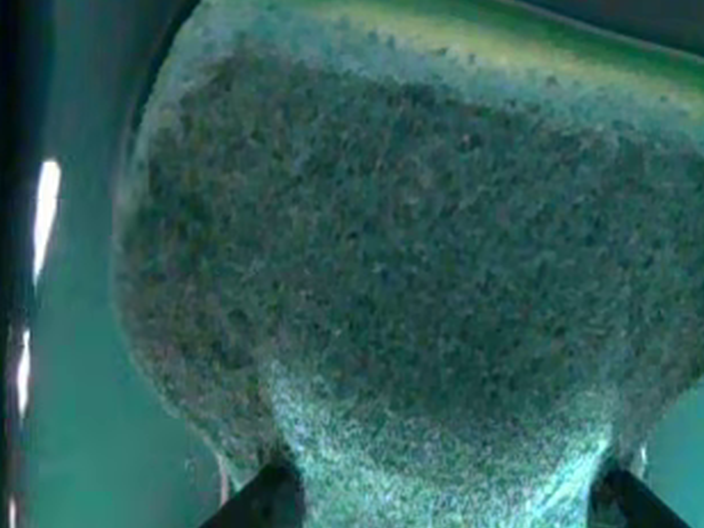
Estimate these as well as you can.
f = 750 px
Give the 3D distance separating the sponge @ (465, 268) and pixel (499, 348). -> 10 mm
If I'm looking through this camera, how far away is the sponge @ (465, 268)? -> 69 mm
Tell which is farther away: pixel (542, 113) or pixel (35, 437). -> Pixel (35, 437)
How far would I have to move to get from pixel (636, 426) to pixel (574, 494) in a straight line? -> 12 mm
Let me check the distance from pixel (35, 437) to pixel (398, 120). -> 77 mm
